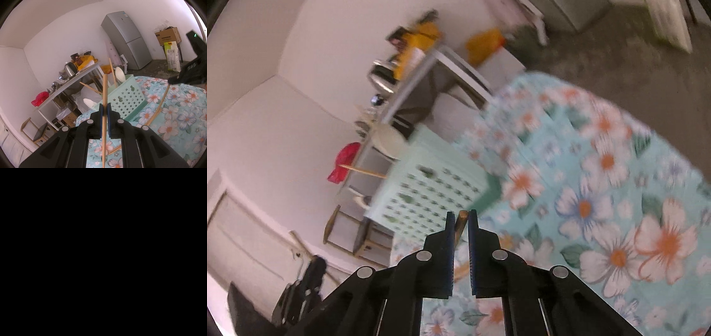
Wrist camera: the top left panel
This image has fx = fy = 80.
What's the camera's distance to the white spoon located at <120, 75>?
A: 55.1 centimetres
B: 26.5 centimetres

B

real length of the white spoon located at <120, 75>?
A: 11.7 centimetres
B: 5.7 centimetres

B

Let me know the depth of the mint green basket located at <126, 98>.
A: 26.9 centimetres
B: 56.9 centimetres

A

